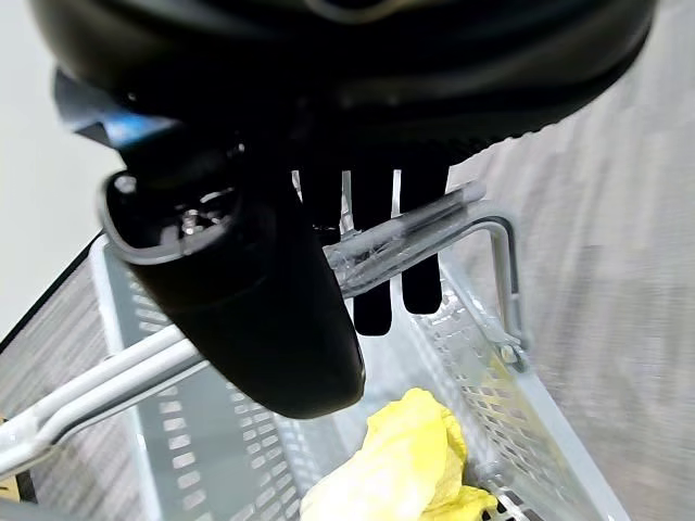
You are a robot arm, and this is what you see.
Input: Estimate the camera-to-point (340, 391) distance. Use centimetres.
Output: 8.6
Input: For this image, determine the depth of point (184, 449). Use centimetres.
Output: 24.0
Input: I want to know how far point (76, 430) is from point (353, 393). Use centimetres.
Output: 9.8
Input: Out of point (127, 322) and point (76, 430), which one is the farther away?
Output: point (127, 322)
